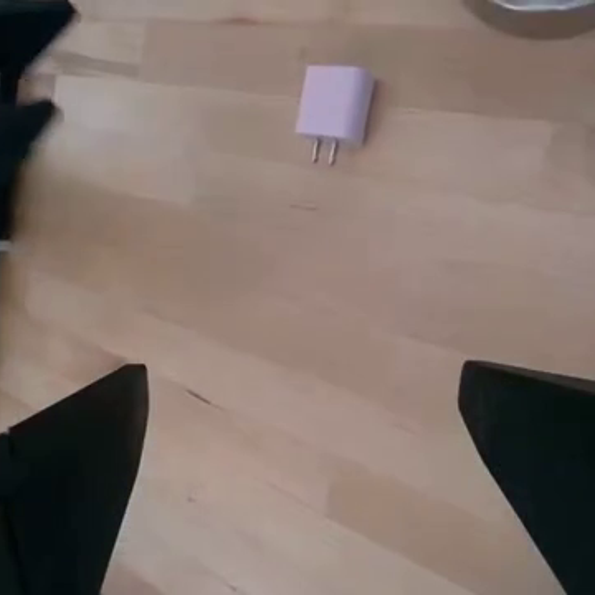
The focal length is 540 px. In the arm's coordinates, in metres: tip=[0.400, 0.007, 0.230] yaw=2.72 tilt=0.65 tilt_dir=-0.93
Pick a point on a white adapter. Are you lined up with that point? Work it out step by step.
White adapter: pixel (337, 85)
Where the gripper would land if lowered vertically: (508, 306)
Gap right in the image ≈ -0.100 m
Gap up in the image ≈ 0.137 m
Image right, in the arm's axes = (cos(yaw), sin(yaw)) = (cos(2.72), sin(2.72)) = (-0.912, 0.409)
Image up, in the arm's axes = (-sin(yaw), cos(yaw)) = (-0.409, -0.912)
Move = gap right × image right + gap up × image up = -0.100 × (-0.912, 0.409) + 0.137 × (-0.409, -0.912) = (0.035, -0.166) m
New position = tip + move = (0.400, 0.007) + (0.035, -0.166) = (0.435, -0.159) m
Distance to move = √(0.035² + (-0.166)²) = 0.170 m
Lined up (within 0.02 m)? 0.170 ≥ 0.02, so no
